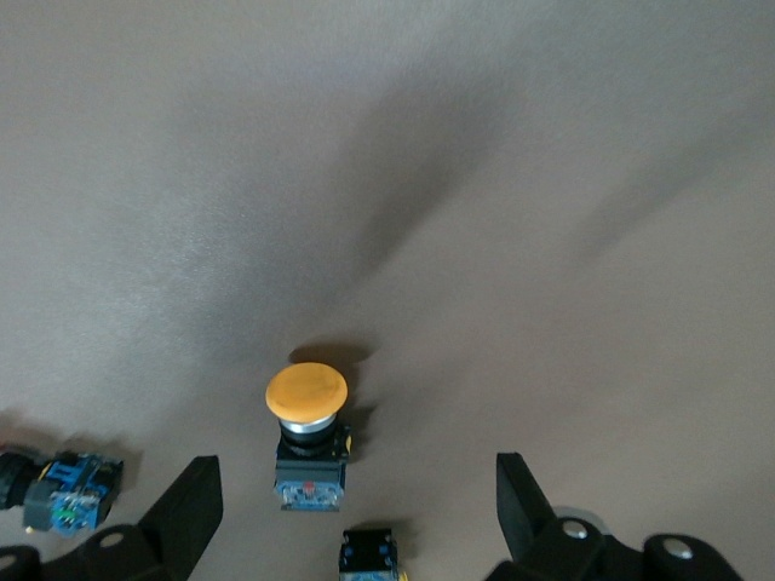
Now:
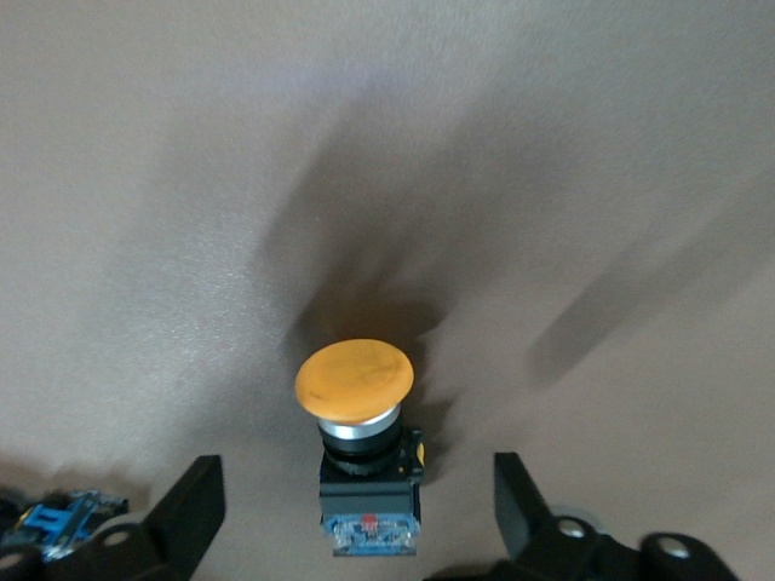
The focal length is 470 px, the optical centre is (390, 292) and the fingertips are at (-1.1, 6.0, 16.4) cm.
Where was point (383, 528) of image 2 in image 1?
[317, 492]
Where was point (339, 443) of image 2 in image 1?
[292, 434]
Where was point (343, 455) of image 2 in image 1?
[294, 442]
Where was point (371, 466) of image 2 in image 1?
[313, 450]
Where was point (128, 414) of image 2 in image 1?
[133, 400]
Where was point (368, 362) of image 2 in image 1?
[317, 382]
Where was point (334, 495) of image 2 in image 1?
[286, 468]
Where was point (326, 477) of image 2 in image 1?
[281, 456]
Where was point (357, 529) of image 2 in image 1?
[300, 492]
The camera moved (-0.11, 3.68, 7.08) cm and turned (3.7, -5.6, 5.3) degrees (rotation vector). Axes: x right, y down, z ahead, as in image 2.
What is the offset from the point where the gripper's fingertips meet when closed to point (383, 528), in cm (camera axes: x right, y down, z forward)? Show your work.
Match in image 1: (317, 492)
Lens distortion: small
Corrected for the turn = (317, 492) rotated by (-3.7, 5.6, -5.3) degrees = (382, 531)
Parallax in y = 531 - 528 = 3 px, too small to triangulate
Depth ~ 17.0 cm
Right of the camera = (x - centre x) * depth / focal length = (383 - 390) * 17.0 / 470 = -0.3 cm
Down from the camera = (y - centre y) * depth / focal length = (528 - 292) * 17.0 / 470 = 8.5 cm
Offset = (right, down, depth) - fingertips = (-0.3, 8.5, 17.0) - (-1.1, 6.0, 16.4) = (0.8, 2.5, 0.6) cm
Would the fingertips close on that exact spot? no
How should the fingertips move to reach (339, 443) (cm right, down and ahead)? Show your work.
Match in image 1: (292, 434)
Lens distortion: small
Corrected for the turn = (292, 434) rotated by (-3.7, 5.6, -5.3) degrees = (352, 472)
Parallax in y = 472 - 443 = 29 px
Pixels from centre = 472 - 292 = 180 px
Depth = (focal length * move down - pixels from centre * move ahead) / parallax = (470 * 3.68 - 180 * 7.08) / 29 = (1729.6 - 1274.4) / 29 = 455.2 / 29 = 15.7 cm
Right of the camera = (x - centre x) * depth / focal length = (339 - 390) * 15.7 / 470 = -1.7 cm
Down from the camera = (y - centre y) * depth / focal length = (443 - 292) * 15.7 / 470 = 5.0 cm
Offset = (right, down, depth) - fingertips = (-1.7, 5.0, 15.7) - (-1.1, 6.0, 16.4) = (-0.6, -1.0, -0.7) cm
Would the fingertips close on that exact spot? yes
